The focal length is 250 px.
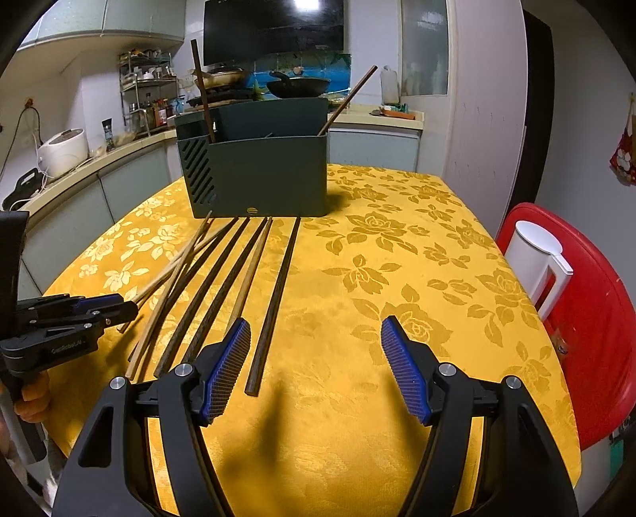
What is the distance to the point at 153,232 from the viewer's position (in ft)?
1.056

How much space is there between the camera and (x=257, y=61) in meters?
1.111

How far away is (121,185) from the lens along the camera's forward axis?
2.384 feet

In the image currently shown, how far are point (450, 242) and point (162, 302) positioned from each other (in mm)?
341

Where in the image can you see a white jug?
[537,255]

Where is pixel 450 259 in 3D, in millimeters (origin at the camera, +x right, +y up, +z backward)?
(160, 2, -259)

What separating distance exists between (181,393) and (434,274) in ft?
0.807

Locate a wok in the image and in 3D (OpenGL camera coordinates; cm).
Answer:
(298, 86), at (-7.6, 79.9, -90.9)

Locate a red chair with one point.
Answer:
(596, 318)

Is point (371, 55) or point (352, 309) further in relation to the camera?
point (371, 55)

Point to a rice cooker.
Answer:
(66, 151)

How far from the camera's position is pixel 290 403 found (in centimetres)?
13.8

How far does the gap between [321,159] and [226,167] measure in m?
0.127

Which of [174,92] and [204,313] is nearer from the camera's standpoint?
[204,313]

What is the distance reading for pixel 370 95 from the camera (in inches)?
47.63

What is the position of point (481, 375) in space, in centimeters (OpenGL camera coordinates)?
(12.8, -8.7, -14.1)

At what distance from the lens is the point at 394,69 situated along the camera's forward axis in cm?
107.9

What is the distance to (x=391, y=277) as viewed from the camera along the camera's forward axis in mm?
235

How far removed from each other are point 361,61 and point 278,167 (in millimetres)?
1362

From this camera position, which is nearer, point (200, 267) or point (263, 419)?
point (263, 419)

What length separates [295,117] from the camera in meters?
0.292
